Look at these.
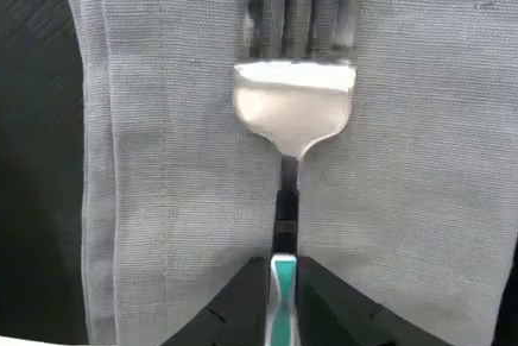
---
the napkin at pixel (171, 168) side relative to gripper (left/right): left
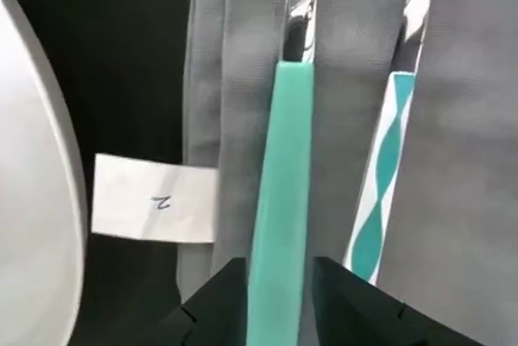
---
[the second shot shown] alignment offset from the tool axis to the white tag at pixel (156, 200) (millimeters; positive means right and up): [-42, 14]
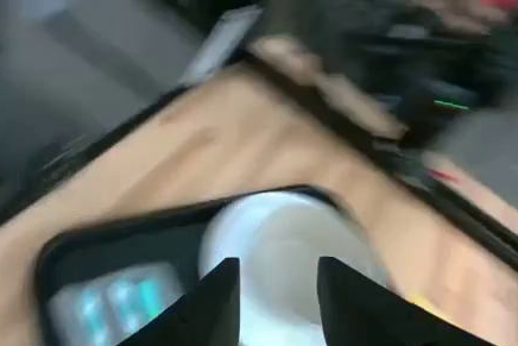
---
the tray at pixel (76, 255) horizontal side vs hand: left
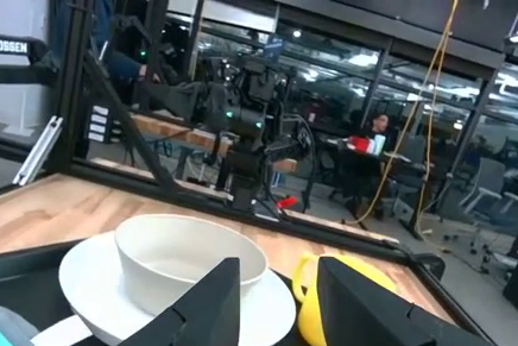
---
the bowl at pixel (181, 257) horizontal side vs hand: left
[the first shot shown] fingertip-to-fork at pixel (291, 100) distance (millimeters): 48
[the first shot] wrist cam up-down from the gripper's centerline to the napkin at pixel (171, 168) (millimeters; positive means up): 29
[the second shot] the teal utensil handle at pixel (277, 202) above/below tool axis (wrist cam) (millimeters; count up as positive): 17
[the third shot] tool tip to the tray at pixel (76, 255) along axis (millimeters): 299
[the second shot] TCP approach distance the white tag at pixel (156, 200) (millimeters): 25
